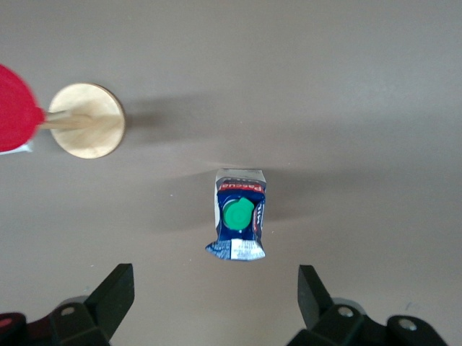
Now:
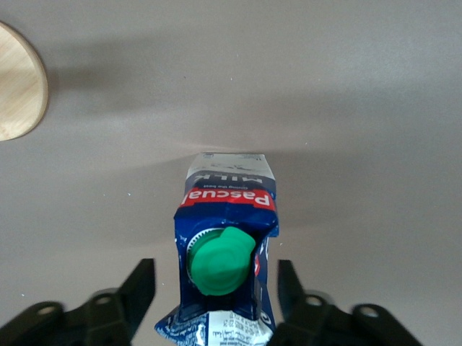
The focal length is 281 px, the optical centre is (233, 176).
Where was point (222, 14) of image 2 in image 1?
[236, 83]
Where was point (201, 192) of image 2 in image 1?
[228, 184]
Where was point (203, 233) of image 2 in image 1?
[230, 201]
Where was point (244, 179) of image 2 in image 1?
[249, 180]
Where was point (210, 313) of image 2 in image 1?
[232, 240]
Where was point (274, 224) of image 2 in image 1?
[263, 198]
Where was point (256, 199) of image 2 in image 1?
[255, 188]
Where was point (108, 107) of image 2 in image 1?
[162, 138]
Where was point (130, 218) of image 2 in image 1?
[170, 212]
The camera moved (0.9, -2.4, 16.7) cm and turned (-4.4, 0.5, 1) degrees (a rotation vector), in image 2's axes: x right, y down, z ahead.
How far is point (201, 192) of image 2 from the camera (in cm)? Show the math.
Match in image 1: (228, 184)
Lens distortion: small
Corrected for the turn = (228, 184) rotated by (4.4, -0.5, -1) degrees = (225, 163)
Parallax in y = 163 − 192 = -29 px
Pixels from centre = 163 − 176 = -13 px
Depth = (focal length × move down − pixels from centre × move ahead) / parallax = (281 × (-2.4) − (-13) × 16.7) / (-29) = (-674.4 − (-217.1)) / (-29) = -457.3 / (-29) = 15.8 cm
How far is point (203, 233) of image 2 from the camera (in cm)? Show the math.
Match in image 1: (230, 201)
Lens distortion: small
Corrected for the turn = (230, 201) rotated by (4.4, -0.5, -1) degrees = (228, 179)
Parallax in y = 179 − 233 = -54 px
Pixels from centre = 179 − 176 = 3 px
Depth = (focal length × move down − pixels from centre × move ahead) / parallax = (281 × (-2.4) − 3 × 16.7) / (-54) = (-674.4 − 50.1) / (-54) = -724.5 / (-54) = 13.4 cm
